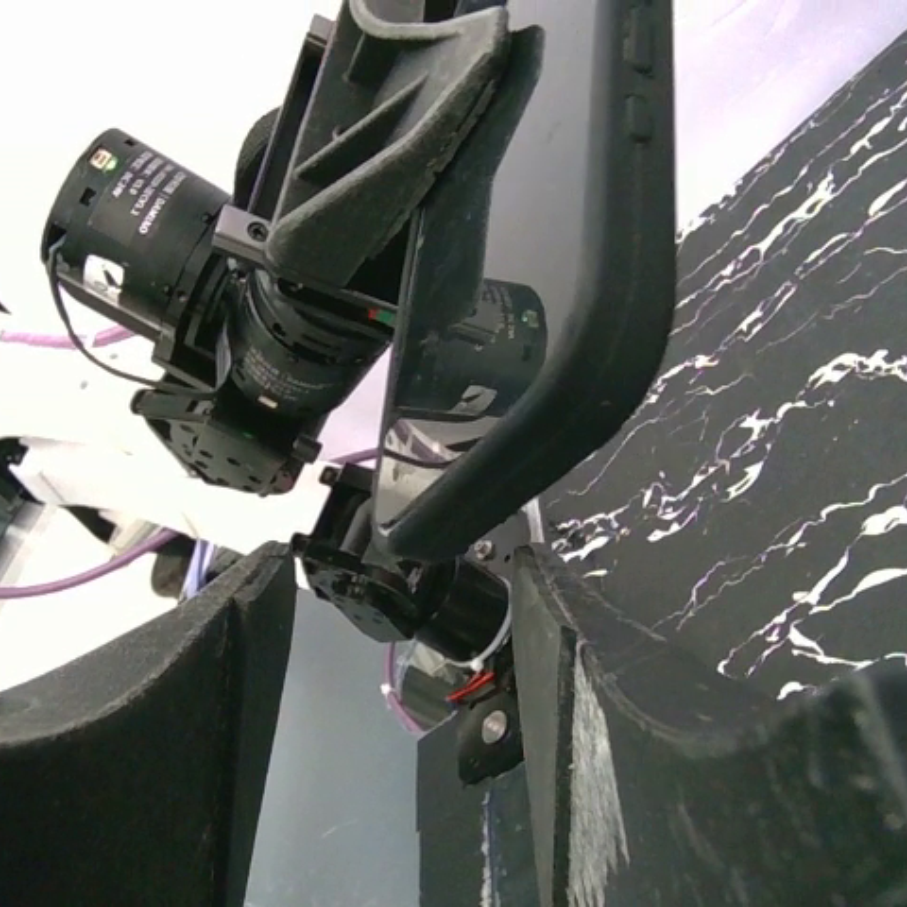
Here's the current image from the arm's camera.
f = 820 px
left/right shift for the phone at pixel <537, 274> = Right 20 millimeters.
